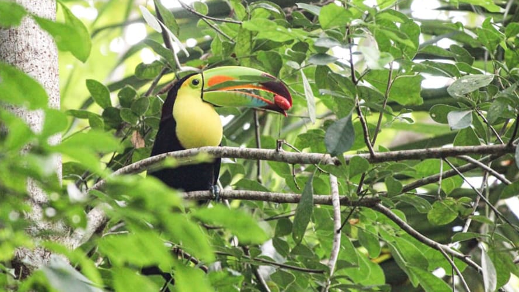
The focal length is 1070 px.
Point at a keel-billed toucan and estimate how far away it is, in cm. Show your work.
Position in the image: (205, 122)
Edges: (154, 176), (256, 70)
Apparent span = sqrt((256 - 154)^2 + (176 - 70)^2) = 147 px
Real span ≈ 25.4 cm
Distance from the camera = focal length * real span / apparent span = 1070 * 25.4 / 147 = 184.9 cm
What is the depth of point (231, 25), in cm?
168.6
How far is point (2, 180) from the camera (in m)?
1.049
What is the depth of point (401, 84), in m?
1.459
